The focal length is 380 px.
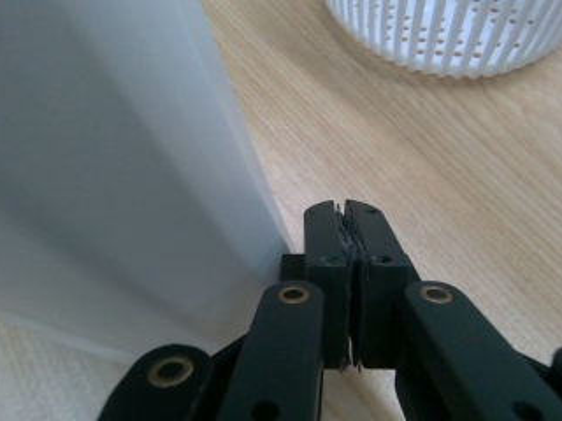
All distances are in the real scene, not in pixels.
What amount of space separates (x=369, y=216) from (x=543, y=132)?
9.9 centimetres

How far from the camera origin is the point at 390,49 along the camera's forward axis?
154 millimetres

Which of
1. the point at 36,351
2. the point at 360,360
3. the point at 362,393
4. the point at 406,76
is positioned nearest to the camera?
the point at 360,360

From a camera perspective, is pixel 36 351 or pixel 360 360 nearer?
pixel 360 360

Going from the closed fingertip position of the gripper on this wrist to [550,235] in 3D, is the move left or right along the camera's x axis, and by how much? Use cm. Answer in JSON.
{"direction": "right", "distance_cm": 7.4}

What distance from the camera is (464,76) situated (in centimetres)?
16.2

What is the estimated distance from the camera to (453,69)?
0.148 meters

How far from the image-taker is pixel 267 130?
0.165 metres

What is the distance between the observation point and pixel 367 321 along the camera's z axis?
76mm

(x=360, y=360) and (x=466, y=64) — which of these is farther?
(x=466, y=64)

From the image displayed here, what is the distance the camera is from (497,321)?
0.368ft

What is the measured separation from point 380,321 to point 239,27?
0.182 metres

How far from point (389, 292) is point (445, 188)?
79 mm

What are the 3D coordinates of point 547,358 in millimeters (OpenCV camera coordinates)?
(77, 43, 105)

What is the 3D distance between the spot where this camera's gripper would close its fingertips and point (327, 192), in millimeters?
36

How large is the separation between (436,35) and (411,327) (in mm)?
118

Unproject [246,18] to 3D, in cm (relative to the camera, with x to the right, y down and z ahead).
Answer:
(-1.8, -10.4, 20.8)

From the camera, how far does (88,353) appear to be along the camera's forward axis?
0.130 m

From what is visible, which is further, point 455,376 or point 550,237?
point 550,237

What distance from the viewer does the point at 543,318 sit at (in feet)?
0.362

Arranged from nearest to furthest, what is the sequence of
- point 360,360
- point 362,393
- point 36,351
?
point 360,360
point 362,393
point 36,351

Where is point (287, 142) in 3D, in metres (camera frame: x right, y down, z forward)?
(0.003, -0.028, 0.160)

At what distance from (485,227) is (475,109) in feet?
0.180

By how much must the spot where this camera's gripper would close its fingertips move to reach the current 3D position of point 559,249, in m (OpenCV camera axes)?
(0.075, 0.007, 0.007)

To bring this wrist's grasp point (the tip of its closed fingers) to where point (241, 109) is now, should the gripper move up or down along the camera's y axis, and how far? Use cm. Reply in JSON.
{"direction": "up", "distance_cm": 5.2}

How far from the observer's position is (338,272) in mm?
76
